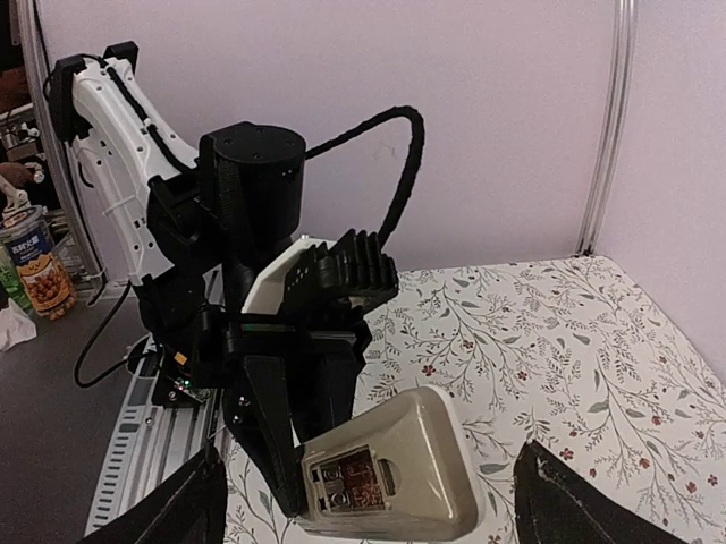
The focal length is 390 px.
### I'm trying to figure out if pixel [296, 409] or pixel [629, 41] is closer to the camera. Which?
Pixel [296, 409].

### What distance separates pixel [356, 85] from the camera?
0.551 m.

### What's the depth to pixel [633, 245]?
0.623 m.

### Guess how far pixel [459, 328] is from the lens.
0.554 m.

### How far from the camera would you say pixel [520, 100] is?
0.590 m.

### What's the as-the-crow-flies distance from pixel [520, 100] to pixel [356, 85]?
0.284 m.

